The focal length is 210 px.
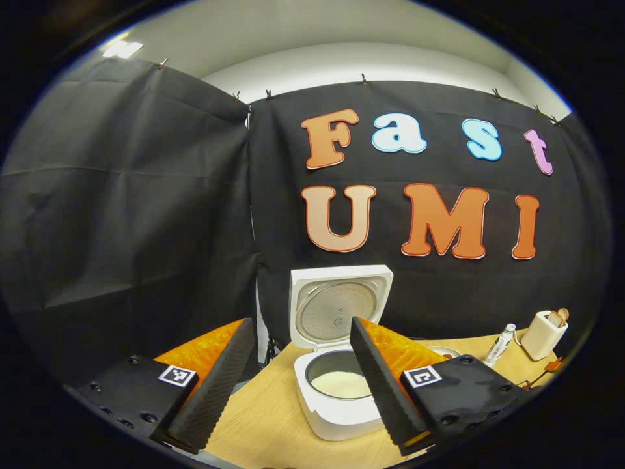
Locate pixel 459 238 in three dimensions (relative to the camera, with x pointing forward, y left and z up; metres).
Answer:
(0.639, -0.556, -0.017)

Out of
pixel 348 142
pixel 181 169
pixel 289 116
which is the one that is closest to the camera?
pixel 181 169

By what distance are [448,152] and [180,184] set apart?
40.94 inches

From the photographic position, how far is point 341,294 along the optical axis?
16.12 inches

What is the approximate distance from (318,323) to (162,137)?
85.4 cm

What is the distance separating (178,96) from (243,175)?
0.566m

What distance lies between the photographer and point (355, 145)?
30.84 inches

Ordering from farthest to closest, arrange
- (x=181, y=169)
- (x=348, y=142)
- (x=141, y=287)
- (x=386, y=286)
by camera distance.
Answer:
(x=348, y=142) > (x=181, y=169) > (x=141, y=287) > (x=386, y=286)

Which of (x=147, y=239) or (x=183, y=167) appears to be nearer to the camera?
(x=147, y=239)

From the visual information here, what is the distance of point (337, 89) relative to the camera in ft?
2.604

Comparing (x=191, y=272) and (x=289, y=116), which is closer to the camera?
(x=191, y=272)

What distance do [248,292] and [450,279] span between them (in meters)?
0.896

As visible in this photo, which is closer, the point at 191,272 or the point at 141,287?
the point at 141,287

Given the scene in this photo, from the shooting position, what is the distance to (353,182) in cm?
79.6

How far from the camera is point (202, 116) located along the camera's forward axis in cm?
68.5

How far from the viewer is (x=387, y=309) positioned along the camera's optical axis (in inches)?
29.62

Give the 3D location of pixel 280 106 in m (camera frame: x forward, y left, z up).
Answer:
(0.905, 0.160, 0.777)

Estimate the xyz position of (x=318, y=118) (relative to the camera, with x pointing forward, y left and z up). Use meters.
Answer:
(0.833, -0.035, 0.617)

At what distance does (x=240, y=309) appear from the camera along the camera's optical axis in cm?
88.0

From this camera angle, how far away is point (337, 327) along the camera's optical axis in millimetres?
438

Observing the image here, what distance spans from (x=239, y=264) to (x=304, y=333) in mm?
577

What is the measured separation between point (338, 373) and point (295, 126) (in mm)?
1119

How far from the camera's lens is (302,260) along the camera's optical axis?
924mm
